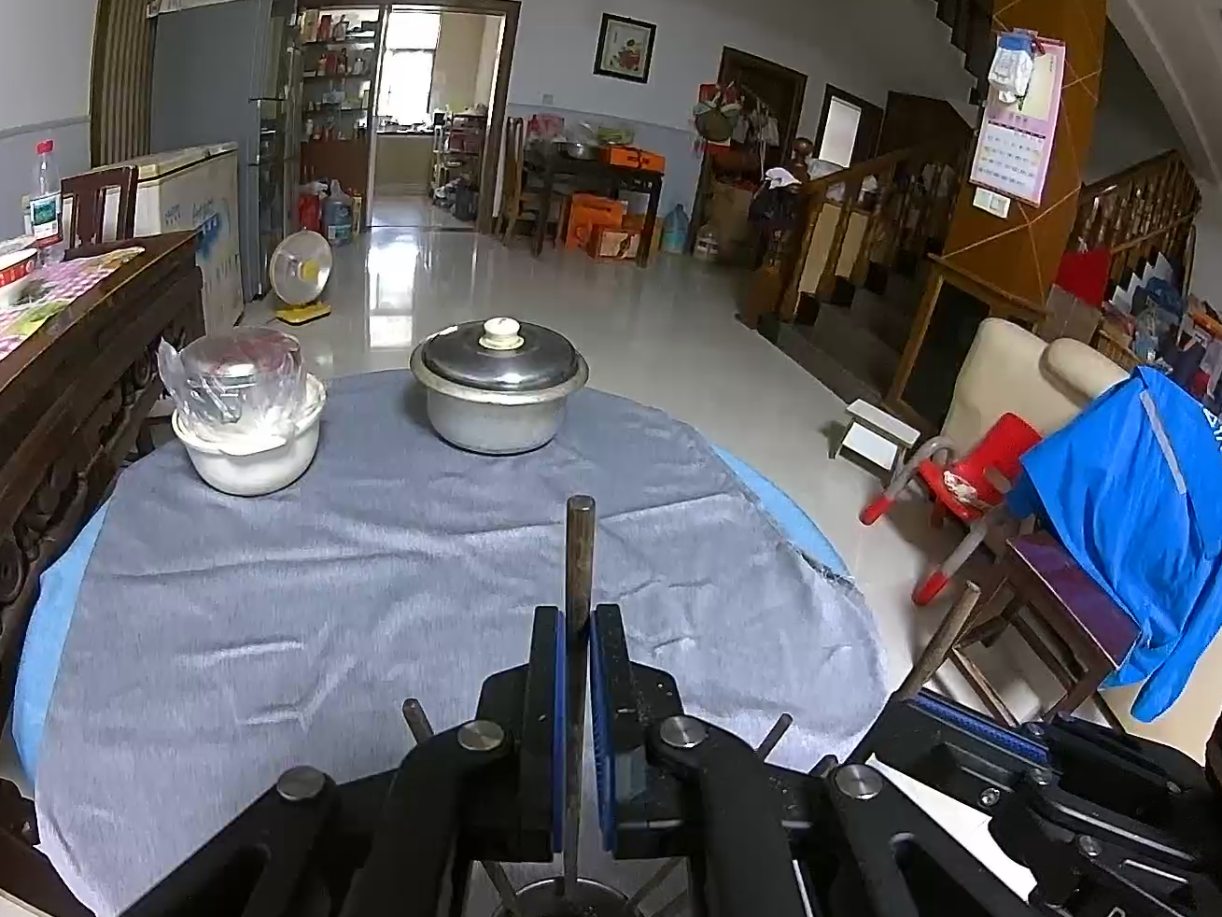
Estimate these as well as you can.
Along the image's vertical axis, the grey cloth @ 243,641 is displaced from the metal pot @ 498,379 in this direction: down.
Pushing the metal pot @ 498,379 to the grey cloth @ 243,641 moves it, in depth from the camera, closer
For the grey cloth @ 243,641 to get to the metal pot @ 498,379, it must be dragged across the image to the right.
